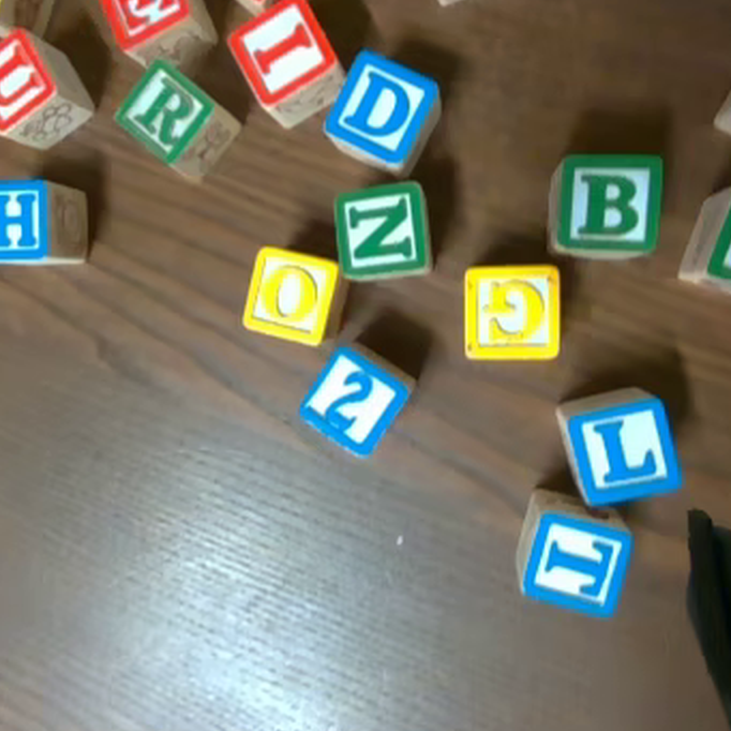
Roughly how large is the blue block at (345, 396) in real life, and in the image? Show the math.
Physical size ≈ 3.0 cm
Opposite edges: (317, 378), (392, 426)
Apparent size = sqrt((392 - 317)^2 + (426 - 378)^2) = 89 px
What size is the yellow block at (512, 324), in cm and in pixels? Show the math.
Physical size ≈ 3.0 cm
Opposite edges: (512, 266), (512, 359)
Apparent size = 359 - 266 = 93 px
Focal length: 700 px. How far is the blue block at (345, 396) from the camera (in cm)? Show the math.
Distance = focal length * physical size / apparent size = 700 * 3.0 / 89 = 23.6 cm
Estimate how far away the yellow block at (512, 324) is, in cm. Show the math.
Distance = focal length * physical size / apparent size = 700 * 3.0 / 93 = 22.6 cm
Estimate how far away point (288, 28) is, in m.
0.236
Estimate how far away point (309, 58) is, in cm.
23.6
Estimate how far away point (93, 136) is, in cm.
28.8
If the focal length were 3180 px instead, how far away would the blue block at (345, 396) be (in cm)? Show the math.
Distance = focal length * physical size / apparent size = 3180 * 3.0 / 89 = 107.2 cm
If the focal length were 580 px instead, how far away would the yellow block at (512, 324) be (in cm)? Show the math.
Distance = focal length * physical size / apparent size = 580 * 3.0 / 93 = 18.7 cm
